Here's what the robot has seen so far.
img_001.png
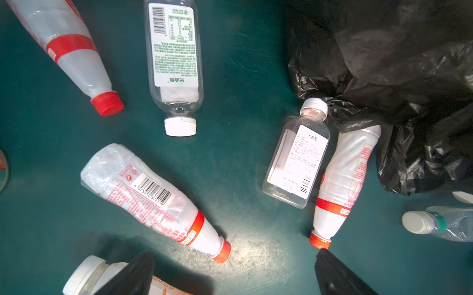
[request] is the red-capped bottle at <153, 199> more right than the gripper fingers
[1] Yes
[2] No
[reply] 2
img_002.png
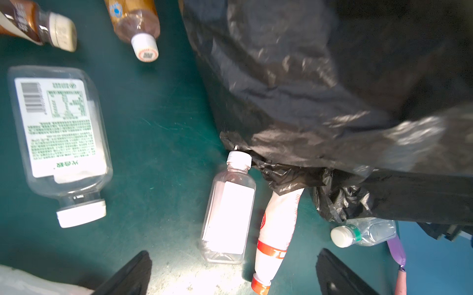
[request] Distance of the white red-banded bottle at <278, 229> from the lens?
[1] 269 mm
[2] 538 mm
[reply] 1
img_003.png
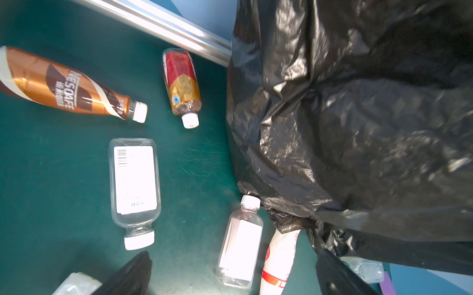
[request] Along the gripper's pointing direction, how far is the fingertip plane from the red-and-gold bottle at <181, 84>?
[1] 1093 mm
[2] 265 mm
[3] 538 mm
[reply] 2
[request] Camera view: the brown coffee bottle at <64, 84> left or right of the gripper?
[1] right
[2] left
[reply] 2
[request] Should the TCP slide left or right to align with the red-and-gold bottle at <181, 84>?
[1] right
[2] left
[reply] 2
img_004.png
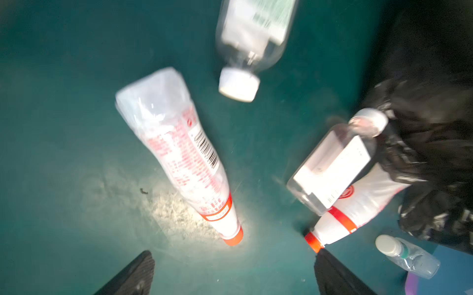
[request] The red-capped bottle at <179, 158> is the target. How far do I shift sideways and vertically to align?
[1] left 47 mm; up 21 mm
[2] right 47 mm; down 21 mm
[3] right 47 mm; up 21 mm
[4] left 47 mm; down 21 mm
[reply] 1
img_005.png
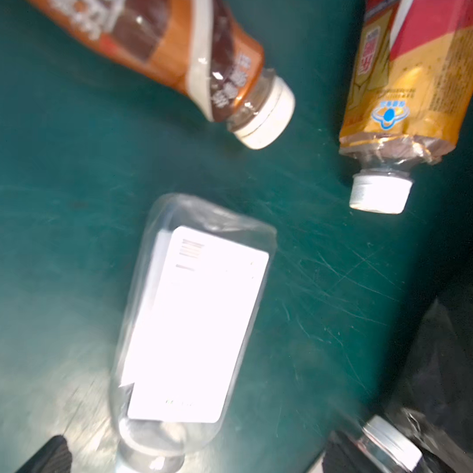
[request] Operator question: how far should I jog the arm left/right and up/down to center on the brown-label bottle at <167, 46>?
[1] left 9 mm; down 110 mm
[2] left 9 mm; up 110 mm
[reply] 2
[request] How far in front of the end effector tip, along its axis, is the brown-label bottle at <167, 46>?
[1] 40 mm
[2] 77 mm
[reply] 2
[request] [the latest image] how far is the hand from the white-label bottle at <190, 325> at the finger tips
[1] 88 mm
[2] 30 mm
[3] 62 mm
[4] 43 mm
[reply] 3
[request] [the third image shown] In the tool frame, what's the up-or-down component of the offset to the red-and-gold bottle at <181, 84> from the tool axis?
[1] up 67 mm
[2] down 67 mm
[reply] 1
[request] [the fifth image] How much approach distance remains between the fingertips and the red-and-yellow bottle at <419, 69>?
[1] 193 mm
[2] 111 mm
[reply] 2
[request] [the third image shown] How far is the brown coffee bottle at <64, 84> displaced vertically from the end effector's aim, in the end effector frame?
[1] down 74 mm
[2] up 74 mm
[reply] 2
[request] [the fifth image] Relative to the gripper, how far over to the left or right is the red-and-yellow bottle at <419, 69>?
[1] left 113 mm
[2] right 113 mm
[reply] 2
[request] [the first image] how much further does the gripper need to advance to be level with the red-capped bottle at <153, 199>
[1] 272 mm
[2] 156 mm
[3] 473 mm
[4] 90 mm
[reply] 4
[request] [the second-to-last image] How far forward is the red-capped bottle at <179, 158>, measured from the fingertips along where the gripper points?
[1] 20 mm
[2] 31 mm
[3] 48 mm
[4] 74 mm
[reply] 4
